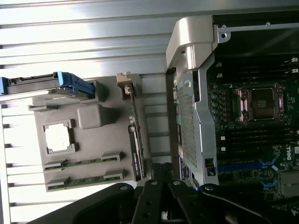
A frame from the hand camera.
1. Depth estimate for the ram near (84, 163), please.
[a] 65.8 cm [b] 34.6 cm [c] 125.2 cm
[b] 34.6 cm
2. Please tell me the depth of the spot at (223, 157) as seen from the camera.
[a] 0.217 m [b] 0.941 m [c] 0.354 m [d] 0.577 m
[c] 0.354 m
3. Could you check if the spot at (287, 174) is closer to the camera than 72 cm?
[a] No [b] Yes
[b] Yes
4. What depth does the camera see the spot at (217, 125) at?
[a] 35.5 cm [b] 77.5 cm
[a] 35.5 cm
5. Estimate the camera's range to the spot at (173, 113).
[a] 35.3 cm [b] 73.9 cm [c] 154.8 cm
[a] 35.3 cm
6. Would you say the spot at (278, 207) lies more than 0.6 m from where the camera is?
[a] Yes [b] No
[b] No
